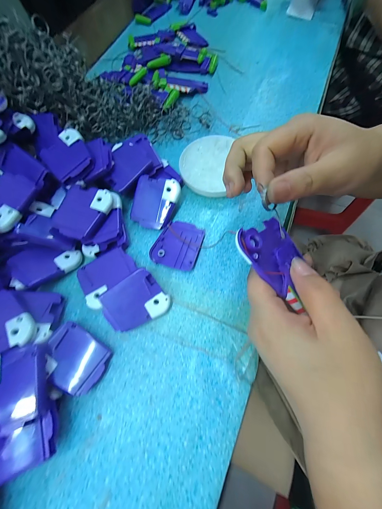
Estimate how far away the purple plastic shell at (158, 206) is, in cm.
25.3
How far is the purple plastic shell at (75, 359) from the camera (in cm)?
20.0
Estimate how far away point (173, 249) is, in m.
0.24
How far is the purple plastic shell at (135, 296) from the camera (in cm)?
21.3
